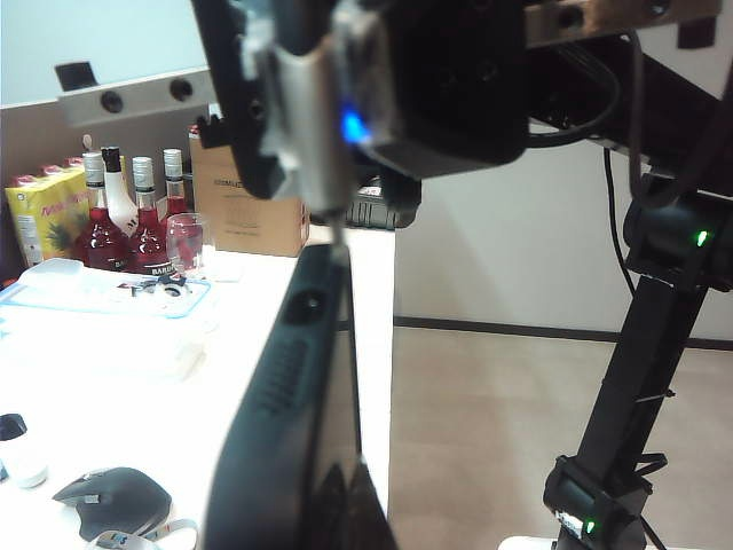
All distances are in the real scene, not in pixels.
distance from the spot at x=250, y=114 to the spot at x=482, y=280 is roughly 2.37 m
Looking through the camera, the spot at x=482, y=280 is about 2.44 m away.
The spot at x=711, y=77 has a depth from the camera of 1.78 m.
